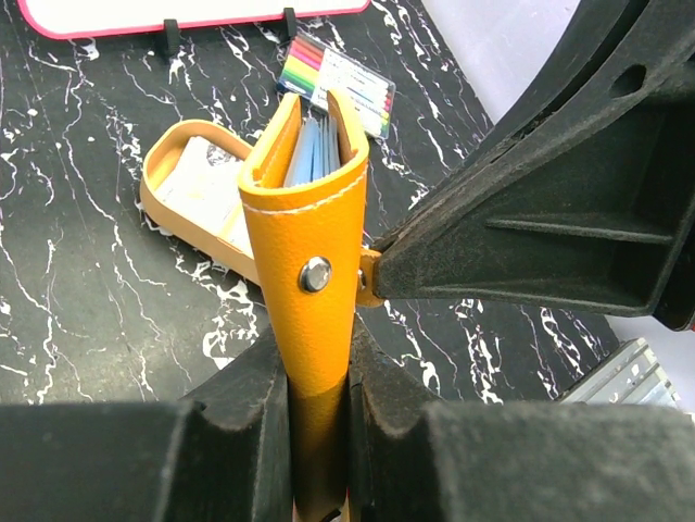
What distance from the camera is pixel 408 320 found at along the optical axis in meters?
0.497

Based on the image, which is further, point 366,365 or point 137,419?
point 366,365

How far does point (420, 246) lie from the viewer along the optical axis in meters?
0.130

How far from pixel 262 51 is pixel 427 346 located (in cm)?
38.3

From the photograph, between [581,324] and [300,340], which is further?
[581,324]

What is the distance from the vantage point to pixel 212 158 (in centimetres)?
42.1

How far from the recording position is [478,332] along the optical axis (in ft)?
1.769

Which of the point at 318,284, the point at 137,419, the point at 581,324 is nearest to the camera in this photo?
the point at 137,419

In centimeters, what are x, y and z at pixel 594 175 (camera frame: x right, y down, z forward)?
(6.8, -2.3, 13.1)

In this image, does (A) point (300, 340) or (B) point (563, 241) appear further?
(B) point (563, 241)

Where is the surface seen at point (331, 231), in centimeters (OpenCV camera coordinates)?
(-0.3, -0.5, 7.6)

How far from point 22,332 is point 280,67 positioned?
389mm

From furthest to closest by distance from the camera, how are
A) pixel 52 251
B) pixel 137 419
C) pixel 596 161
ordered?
pixel 52 251
pixel 596 161
pixel 137 419

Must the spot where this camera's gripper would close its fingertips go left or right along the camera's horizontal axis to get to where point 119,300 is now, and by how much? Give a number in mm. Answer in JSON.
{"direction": "left", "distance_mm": 170}

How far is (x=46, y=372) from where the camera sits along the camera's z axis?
318mm

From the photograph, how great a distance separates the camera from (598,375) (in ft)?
2.026

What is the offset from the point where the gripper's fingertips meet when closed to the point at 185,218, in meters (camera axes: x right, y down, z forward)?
(-0.122, -0.054, 0.224)

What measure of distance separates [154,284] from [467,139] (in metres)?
0.485

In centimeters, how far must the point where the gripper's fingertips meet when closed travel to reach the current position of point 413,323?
36.1

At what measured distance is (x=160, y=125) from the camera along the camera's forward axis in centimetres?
43.9

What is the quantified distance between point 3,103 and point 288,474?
16.96 inches

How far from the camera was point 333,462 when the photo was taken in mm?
102

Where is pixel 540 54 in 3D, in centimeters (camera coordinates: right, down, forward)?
(27.8, -29.7, 68.8)

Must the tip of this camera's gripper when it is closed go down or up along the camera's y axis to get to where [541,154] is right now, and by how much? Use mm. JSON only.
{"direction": "up", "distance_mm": 46}

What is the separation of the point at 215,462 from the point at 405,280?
9.5 cm

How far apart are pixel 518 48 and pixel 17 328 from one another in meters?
0.723

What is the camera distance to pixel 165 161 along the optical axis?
40.2cm
